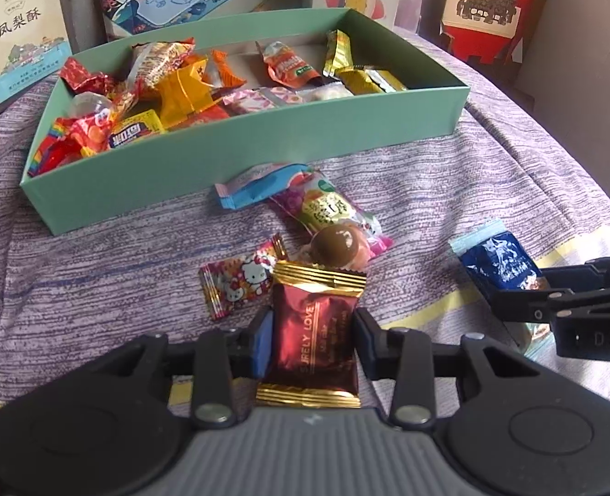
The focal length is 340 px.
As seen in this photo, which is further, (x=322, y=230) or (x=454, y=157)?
(x=454, y=157)

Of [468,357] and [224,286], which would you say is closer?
[468,357]

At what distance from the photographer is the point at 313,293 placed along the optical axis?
16.1 cm

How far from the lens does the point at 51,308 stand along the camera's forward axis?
0.590 ft

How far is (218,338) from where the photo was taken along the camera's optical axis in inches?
3.69

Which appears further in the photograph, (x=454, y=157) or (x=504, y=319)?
(x=454, y=157)

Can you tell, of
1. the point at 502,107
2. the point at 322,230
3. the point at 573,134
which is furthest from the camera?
the point at 573,134

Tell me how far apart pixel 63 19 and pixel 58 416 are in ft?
1.794

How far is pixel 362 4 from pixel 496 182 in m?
0.340

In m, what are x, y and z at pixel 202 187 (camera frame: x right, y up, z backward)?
(-0.076, 0.044, -0.243)

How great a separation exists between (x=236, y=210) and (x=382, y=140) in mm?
141

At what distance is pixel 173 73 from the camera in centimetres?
25.9

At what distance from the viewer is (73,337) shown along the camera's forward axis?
17.2cm

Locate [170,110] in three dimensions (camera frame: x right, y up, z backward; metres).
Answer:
(-0.117, 0.119, -0.263)

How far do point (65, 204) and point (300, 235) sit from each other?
0.171 meters

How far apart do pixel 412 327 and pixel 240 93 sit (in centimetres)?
26.4

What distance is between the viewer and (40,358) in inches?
6.25

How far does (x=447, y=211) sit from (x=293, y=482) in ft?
0.807

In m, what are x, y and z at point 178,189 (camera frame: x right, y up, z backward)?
(-0.092, 0.042, -0.235)

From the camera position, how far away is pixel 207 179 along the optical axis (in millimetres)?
240

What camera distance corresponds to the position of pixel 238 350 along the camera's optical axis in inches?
3.83

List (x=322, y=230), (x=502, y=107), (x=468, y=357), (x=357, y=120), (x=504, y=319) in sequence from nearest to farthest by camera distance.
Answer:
(x=468, y=357) → (x=504, y=319) → (x=322, y=230) → (x=357, y=120) → (x=502, y=107)

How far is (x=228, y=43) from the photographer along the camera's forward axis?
36.5 centimetres
